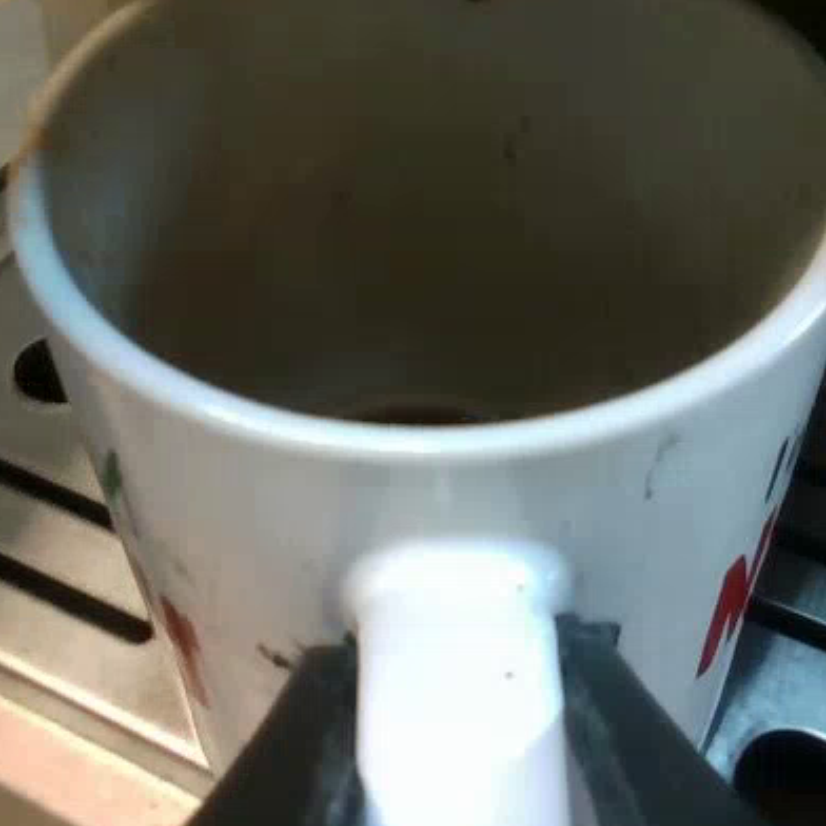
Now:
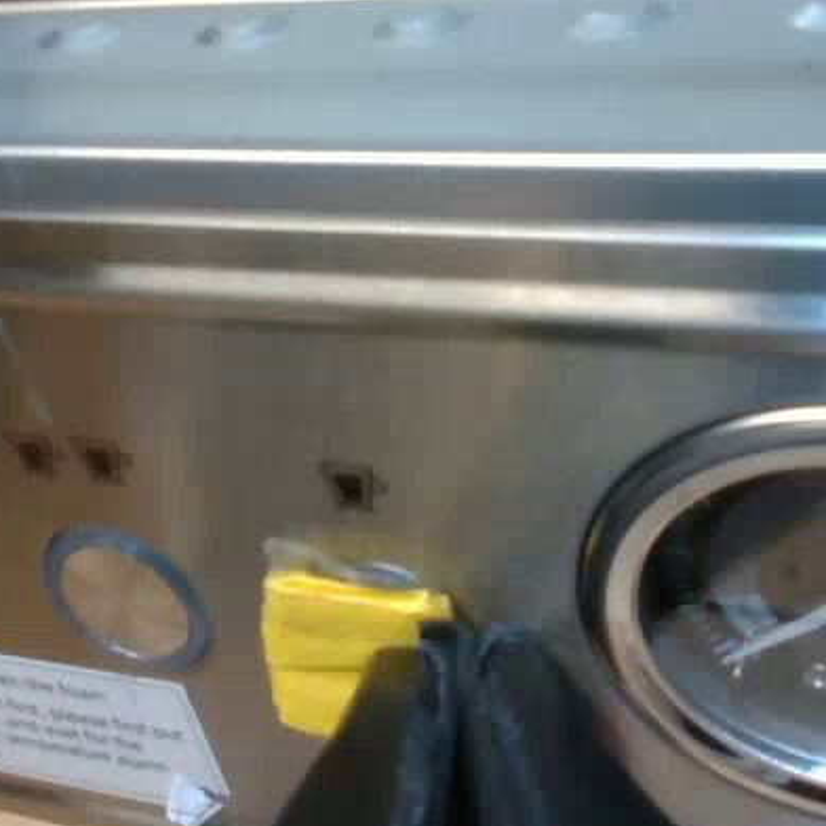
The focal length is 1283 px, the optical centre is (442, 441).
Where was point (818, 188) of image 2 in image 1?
out of view
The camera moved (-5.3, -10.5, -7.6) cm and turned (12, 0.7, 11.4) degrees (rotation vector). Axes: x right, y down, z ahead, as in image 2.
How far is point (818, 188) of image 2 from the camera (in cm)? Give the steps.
Same point in image 1: out of view, so can't triangulate
Depth ≈ 10.5 cm
